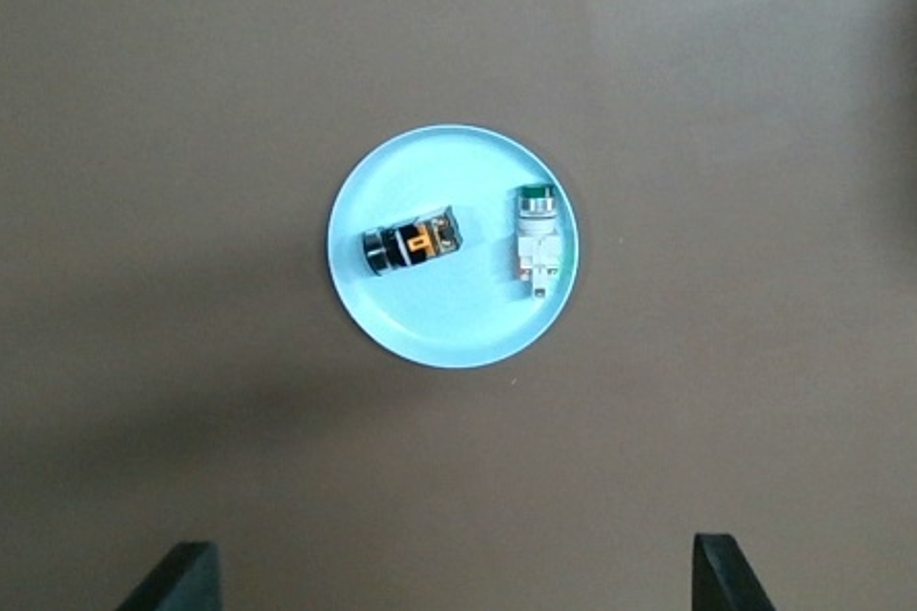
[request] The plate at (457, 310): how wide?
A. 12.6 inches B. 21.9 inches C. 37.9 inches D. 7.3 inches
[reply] D.
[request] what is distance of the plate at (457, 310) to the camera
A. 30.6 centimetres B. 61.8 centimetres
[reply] B.
